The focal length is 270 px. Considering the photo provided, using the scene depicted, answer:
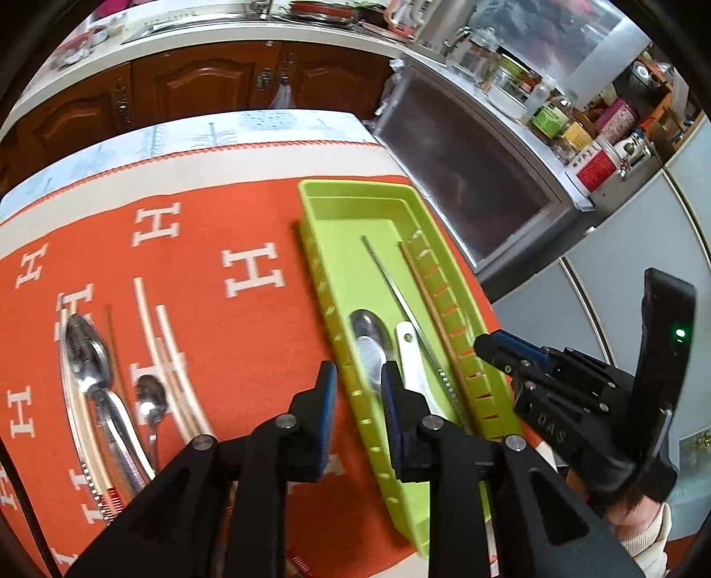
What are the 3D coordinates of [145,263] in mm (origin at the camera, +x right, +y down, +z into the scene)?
(-175, -32, 180)

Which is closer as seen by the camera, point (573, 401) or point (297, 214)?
point (573, 401)

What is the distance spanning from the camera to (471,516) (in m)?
0.041

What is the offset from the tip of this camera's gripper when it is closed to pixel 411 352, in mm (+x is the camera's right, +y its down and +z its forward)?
(46, 6, 83)

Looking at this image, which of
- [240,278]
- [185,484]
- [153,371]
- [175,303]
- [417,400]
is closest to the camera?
[185,484]

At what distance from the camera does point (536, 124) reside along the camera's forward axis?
0.509m

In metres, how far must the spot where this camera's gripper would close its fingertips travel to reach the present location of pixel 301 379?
0.071

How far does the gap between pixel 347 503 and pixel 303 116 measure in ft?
1.580

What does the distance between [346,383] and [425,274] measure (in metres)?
0.131

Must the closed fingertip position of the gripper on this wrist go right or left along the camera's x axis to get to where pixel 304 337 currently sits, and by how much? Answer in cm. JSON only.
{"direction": "left", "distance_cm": 3.7}

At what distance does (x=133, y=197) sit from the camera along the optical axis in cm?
19.7

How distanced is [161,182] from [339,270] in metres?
0.217

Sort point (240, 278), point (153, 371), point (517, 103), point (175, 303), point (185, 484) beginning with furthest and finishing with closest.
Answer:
point (517, 103), point (240, 278), point (175, 303), point (153, 371), point (185, 484)

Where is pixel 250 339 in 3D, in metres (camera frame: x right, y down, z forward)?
(-0.075, 0.027, 0.188)

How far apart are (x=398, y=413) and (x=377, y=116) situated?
92.4 cm

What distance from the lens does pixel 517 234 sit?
1.721 ft

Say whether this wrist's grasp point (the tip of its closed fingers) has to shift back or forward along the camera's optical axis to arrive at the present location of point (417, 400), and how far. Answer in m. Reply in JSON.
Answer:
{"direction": "back", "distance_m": 0.041}

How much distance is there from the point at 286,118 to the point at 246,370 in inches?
14.34

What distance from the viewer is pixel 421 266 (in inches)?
10.19

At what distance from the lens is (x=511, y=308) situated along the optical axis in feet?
1.989

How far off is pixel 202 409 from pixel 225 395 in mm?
20

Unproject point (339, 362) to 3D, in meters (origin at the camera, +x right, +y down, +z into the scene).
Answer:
(-0.010, 0.044, 0.193)

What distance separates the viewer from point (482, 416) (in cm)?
20.7

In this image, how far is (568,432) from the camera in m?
0.086

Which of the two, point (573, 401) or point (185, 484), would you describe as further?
point (573, 401)

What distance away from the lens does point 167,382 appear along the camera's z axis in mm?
151

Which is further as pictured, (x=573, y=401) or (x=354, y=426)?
(x=354, y=426)
